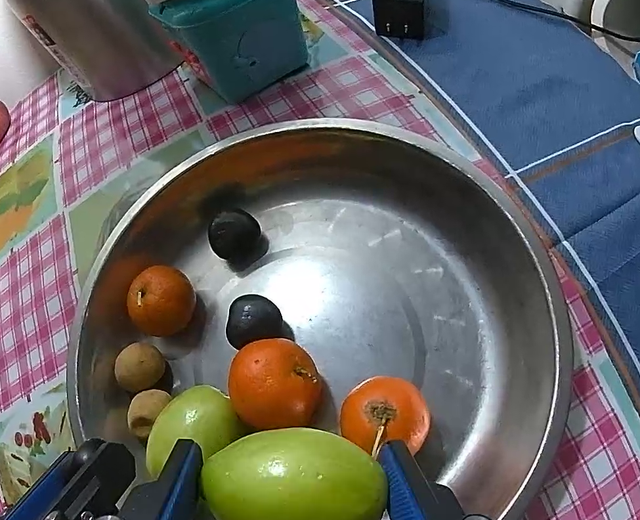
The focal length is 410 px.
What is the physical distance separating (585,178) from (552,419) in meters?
0.155

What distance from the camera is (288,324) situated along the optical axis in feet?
0.637

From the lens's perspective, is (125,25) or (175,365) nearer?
(175,365)

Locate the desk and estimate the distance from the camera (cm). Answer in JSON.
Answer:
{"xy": [25, 302], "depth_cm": 23.1}

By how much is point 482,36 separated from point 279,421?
0.309m

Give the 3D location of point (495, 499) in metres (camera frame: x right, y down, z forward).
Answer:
(0.071, 0.087, 0.124)

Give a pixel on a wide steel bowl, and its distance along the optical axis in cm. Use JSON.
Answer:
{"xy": [498, 261], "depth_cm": 17.2}

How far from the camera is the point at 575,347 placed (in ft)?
0.548

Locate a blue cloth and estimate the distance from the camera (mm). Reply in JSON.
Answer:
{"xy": [583, 111], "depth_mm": 227}

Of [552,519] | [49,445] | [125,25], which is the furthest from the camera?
[125,25]

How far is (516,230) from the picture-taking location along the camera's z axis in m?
0.161

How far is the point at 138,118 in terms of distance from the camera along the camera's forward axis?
0.282 m

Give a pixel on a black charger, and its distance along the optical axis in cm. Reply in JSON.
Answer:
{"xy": [398, 12], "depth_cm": 25.1}

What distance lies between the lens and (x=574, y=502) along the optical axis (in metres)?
0.130

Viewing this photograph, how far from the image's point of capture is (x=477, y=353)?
17.1cm

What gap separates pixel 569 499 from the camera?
5.19 inches

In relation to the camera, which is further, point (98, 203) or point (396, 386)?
point (98, 203)

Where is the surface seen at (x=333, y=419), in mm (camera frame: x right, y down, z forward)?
(7, 72, 171)

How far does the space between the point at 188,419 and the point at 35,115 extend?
1.276 feet

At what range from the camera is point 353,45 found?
0.277 meters

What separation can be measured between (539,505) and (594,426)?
0.154 feet
